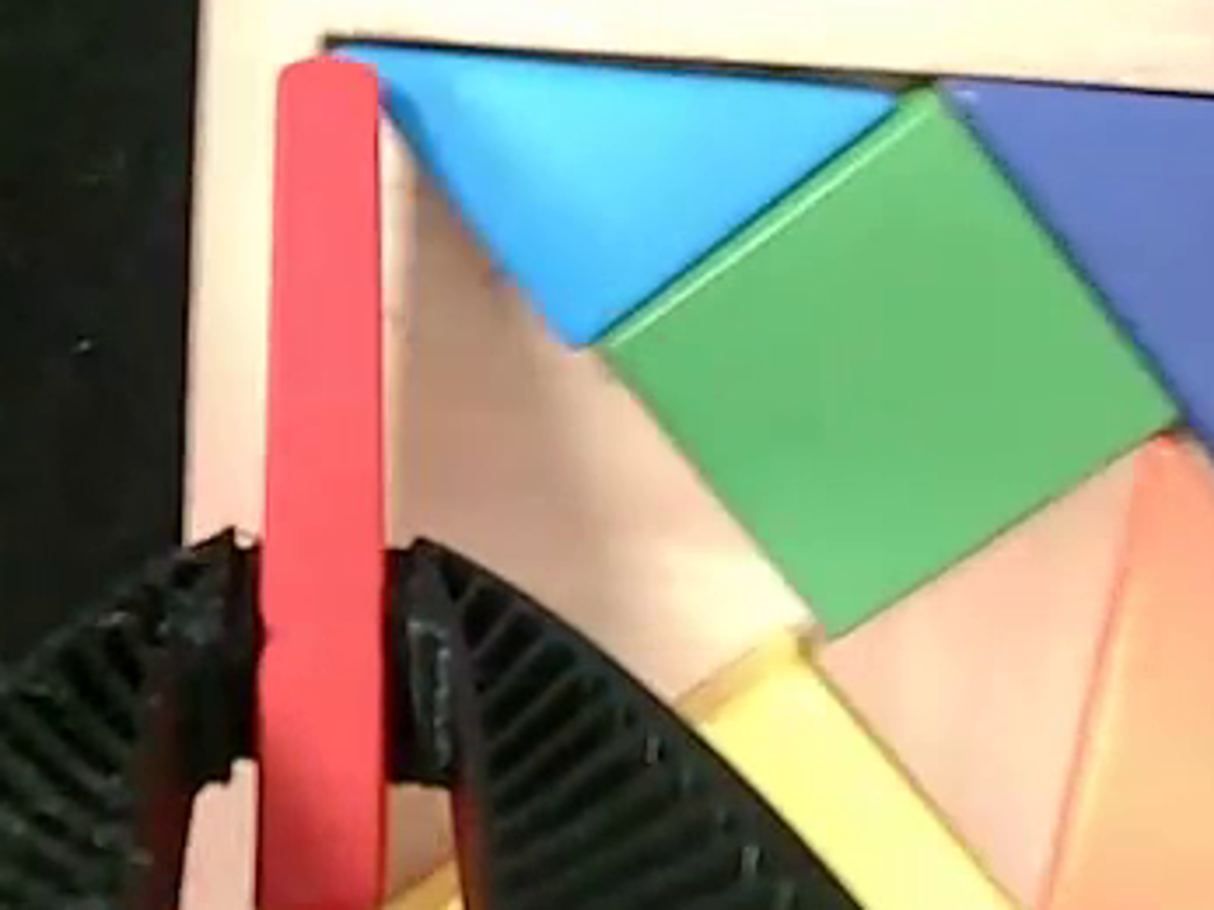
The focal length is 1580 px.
For the green square to end up at the light blue triangle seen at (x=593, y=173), does it shift right or left?
Answer: left
is the green square narrow enough for a gripper opening of 0.022 m? (yes/no)
Answer: No
To reach the green square, which vertical direction in the picture must the light blue triangle travel?
Answer: down
